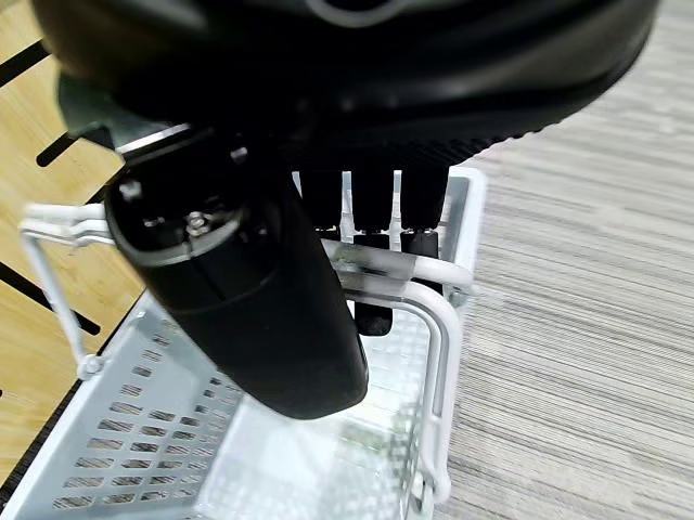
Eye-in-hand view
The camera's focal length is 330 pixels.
### I need the actual distance from the surface at (30, 333) to the surface at (252, 492), not the on-screen one.
35.5 cm

### how far away is the surface at (588, 400) from the camera in this shot
55.2 cm

### Quick one: the surface at (688, 346) or the surface at (30, 333), which is farther out from the camera?
the surface at (688, 346)

### Less than 190 cm from the camera: is that where the surface at (529, 171) is? (Y/N)
Y

### how far apart the surface at (130, 504) and the surface at (588, 400)
65.6 cm

